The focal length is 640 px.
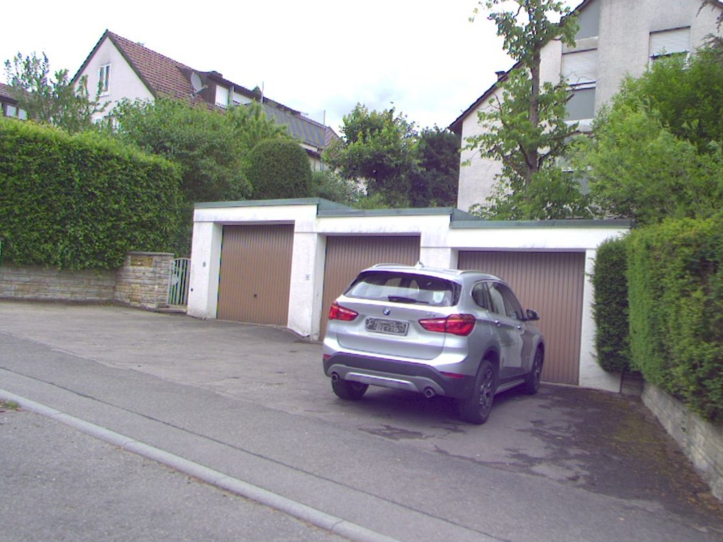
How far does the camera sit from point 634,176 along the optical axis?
1043cm

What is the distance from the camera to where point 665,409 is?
24.4 ft

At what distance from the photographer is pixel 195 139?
1848 cm

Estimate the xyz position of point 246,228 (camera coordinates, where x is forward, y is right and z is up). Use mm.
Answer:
(14870, -2562, 920)

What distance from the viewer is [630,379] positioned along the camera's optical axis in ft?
30.7

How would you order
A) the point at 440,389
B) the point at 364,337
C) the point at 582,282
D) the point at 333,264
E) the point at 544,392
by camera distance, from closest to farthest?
the point at 440,389 < the point at 364,337 < the point at 544,392 < the point at 582,282 < the point at 333,264

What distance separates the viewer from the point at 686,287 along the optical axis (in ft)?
16.9

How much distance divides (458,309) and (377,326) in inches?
33.9

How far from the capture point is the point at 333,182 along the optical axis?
81.7 feet

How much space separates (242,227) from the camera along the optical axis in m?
14.9

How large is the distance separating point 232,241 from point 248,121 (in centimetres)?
1264

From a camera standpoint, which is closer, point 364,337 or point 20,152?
point 364,337

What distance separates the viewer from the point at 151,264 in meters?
16.2

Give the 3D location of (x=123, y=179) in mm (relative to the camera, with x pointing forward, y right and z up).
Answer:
(16566, -5795, 2161)

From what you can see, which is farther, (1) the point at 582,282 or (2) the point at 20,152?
(2) the point at 20,152

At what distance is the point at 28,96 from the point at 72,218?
7.12 meters

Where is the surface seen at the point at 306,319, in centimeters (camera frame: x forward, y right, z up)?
(1328, -110, -97)

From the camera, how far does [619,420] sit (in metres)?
7.53

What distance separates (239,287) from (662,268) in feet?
34.7

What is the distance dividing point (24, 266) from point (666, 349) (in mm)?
13786

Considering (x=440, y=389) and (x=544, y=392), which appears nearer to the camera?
(x=440, y=389)

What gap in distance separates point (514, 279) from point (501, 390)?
3766 millimetres

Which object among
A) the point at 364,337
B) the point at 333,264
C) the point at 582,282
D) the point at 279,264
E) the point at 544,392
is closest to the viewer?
the point at 364,337
